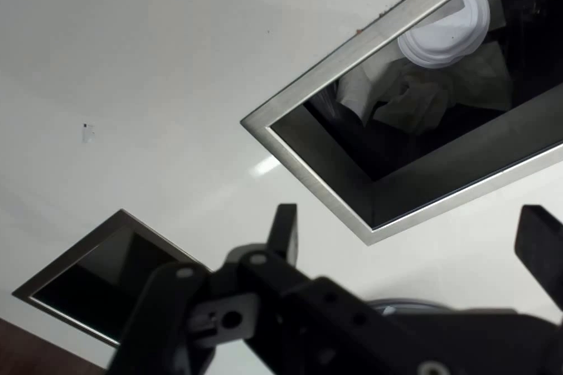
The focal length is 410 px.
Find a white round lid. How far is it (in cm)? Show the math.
Position in the image: (443, 34)
Opposite edges: (440, 19), (466, 55)
Size in the image = sqrt((466 - 440)^2 + (55 - 19)^2) = 44 px
Actual size ≈ 5.0 cm
Distance = focal length * actual size / size in the image = 410 * 5.0 / 44 = 46.6 cm
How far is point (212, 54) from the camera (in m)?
0.31
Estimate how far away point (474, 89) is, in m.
0.50
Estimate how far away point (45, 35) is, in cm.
31.6
